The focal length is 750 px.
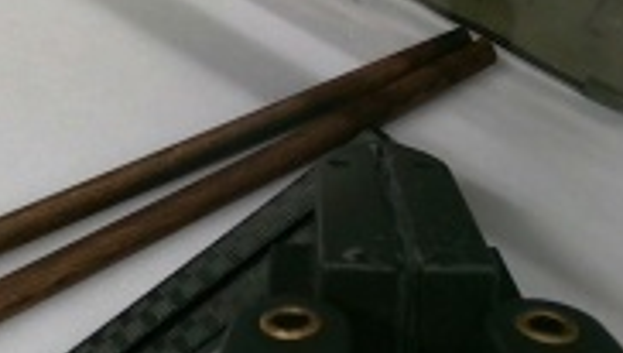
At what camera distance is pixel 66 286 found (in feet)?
0.363

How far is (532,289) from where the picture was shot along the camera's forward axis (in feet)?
0.365

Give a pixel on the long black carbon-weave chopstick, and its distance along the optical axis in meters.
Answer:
(142, 330), 0.090 meters

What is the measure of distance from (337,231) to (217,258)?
27mm

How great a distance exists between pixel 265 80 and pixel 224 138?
1.3 cm

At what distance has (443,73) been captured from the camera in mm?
123

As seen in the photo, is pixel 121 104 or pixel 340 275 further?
pixel 121 104

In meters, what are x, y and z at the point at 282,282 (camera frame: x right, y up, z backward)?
(-0.003, -0.011, -0.079)

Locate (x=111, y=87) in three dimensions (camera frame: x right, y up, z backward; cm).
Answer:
(-3.3, 1.5, -12.2)

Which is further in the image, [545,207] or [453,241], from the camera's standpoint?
[545,207]

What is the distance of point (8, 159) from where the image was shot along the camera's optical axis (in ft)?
0.386

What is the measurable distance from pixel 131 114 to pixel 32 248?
26 millimetres

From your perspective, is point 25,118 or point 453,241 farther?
point 25,118

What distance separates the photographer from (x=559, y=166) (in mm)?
118

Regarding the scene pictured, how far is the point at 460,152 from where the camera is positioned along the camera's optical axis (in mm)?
119

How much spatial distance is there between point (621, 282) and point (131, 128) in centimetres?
7.9

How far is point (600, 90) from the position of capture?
119 mm

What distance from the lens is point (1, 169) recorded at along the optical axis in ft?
0.384
